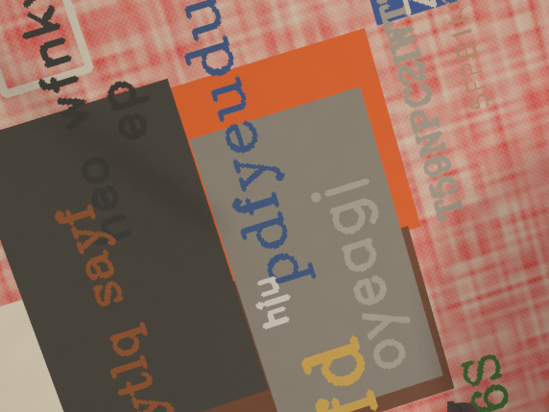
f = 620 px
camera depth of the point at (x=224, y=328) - 134 millimeters
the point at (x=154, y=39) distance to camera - 126 millimeters
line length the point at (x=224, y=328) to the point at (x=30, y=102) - 62 millimeters
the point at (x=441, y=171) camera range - 132 millimeters
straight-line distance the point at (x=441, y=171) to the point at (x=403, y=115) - 14 millimeters
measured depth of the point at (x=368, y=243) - 133 millimeters
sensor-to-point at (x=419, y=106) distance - 130 millimeters
